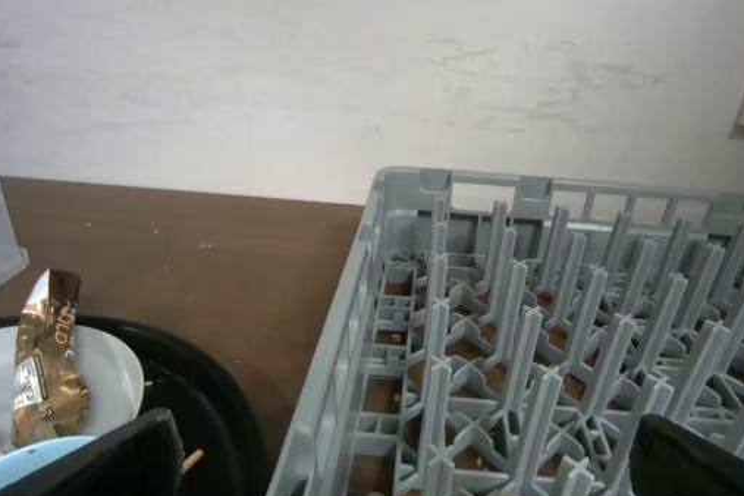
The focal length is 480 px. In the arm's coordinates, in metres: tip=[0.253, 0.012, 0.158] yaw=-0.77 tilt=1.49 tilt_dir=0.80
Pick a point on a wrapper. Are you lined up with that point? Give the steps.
Wrapper: at (46, 372)
Where the gripper would land if lowered straight down: below the image
Error right in the image ≈ -0.218 m
Error up in the image ≈ 0.155 m
Image right, in the arm's axes = (cos(yaw), sin(yaw)) = (cos(-0.77), sin(-0.77)) = (0.718, -0.696)
Image up, in the arm's axes = (-sin(yaw), cos(yaw)) = (0.696, 0.718)
Move = error right × image right + error up × image up = -0.218 × (0.718, -0.696) + 0.155 × (0.696, 0.718) = (-0.049, 0.263) m
Target = tip + move = (0.253, 0.012) + (-0.049, 0.263) = (0.204, 0.275) m
Distance to move = √((-0.049)² + 0.263²) = 0.268 m
Lined up (within 0.02 m)? 0.268 ≥ 0.02, so no
